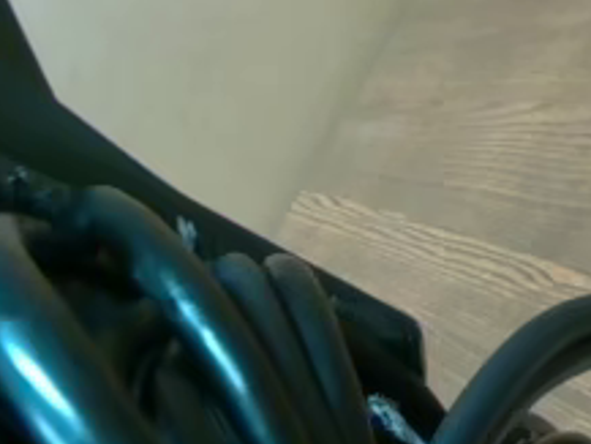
Tell me the distance from the camera to the spot at pixel column 123, row 14. Roughly is fine. 95 cm
Report the depth value at the spot at pixel column 507, row 181. Roughly is fine. 67 cm
dist the spot at pixel column 439, row 371 to the spot at pixel column 123, row 14? Roughly is fine. 54 cm
What's the distance from my viewpoint to the spot at pixel column 205, row 39? Roughly is fine. 98 cm
Which of the two, the spot at pixel column 388, row 350 or the spot at pixel column 450, row 205, is further from the camera? The spot at pixel column 450, row 205
farther from camera: the spot at pixel column 439, row 371 than the spot at pixel column 409, row 25? No
So how far is the spot at pixel column 507, row 181 from the spot at pixel column 409, row 25? Roughly is fine. 39 cm
Could you work out the distance between the spot at pixel column 450, row 205 and the spot at pixel column 388, row 350? Roughly is fine. 63 cm
